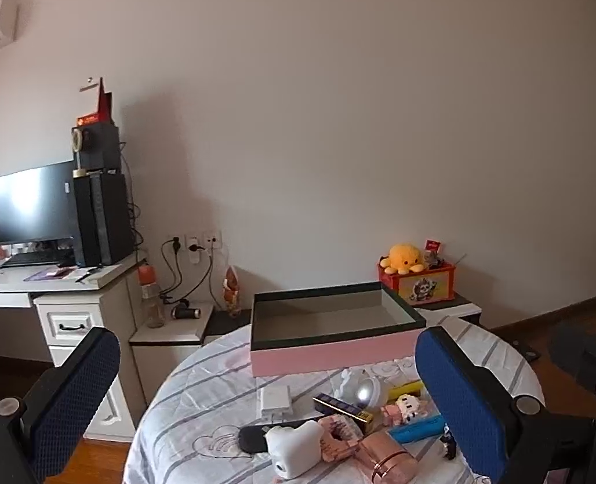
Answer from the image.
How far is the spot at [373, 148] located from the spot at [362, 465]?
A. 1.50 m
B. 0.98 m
A

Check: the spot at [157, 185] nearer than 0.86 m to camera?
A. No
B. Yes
A

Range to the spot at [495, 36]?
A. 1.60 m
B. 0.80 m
A

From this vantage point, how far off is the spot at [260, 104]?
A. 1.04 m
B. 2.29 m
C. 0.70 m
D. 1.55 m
D

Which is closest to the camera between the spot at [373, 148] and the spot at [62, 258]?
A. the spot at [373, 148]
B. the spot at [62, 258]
B

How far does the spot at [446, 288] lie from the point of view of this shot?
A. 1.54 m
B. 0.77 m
A

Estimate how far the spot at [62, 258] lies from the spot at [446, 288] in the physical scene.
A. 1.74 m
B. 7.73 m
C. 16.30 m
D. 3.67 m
A

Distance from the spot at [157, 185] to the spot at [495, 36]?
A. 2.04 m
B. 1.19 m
A

